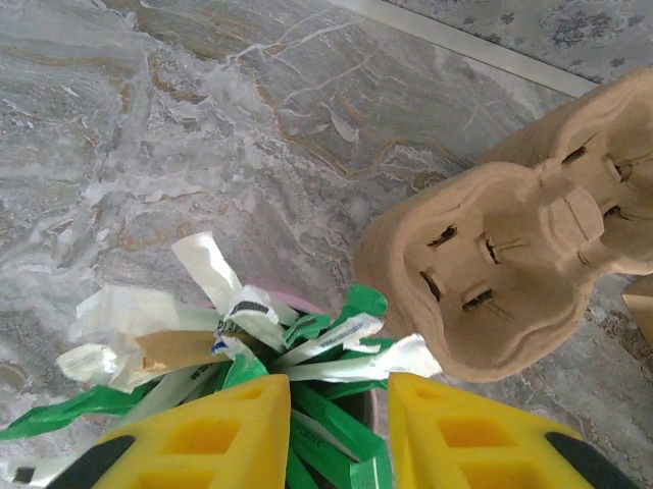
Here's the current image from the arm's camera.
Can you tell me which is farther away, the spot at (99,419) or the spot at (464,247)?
the spot at (99,419)
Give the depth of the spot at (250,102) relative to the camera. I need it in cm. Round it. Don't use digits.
thirty-three centimetres
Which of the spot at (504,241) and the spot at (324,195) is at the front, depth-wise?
the spot at (504,241)
